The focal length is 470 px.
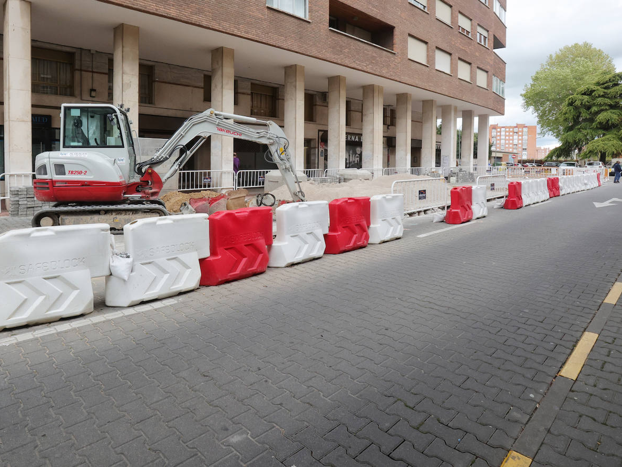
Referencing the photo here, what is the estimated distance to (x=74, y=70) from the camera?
20.6 metres

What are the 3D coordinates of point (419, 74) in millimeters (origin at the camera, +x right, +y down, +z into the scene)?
(6830, -10025, 29596)

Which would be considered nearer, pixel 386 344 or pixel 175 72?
pixel 386 344

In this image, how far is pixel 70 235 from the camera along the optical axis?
545 cm

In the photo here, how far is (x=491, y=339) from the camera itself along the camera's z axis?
182 inches

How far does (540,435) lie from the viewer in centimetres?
300

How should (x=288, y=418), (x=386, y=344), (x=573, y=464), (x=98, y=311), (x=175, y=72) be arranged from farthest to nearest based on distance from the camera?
1. (x=175, y=72)
2. (x=98, y=311)
3. (x=386, y=344)
4. (x=288, y=418)
5. (x=573, y=464)

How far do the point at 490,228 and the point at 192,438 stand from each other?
10.8m

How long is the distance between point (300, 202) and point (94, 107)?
21.3ft

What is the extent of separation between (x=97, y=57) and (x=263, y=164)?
416 inches

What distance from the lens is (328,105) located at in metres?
29.4

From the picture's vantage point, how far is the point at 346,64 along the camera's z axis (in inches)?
934

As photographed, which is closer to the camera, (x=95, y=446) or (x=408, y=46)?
(x=95, y=446)

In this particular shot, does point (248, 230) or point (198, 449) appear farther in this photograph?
point (248, 230)

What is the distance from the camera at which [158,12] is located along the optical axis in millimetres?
15850

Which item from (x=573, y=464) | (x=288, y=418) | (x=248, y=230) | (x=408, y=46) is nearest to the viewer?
(x=573, y=464)

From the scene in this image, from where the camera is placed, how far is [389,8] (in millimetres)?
26753

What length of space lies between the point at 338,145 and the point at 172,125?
887 cm

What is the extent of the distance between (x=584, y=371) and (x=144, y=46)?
68.9 feet

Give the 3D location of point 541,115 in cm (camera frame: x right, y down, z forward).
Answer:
(3539, -1808, 7165)

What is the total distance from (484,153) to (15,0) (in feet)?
128

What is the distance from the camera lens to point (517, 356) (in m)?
4.20

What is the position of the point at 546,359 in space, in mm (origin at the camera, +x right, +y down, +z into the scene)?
(2099, 1118, 4154)
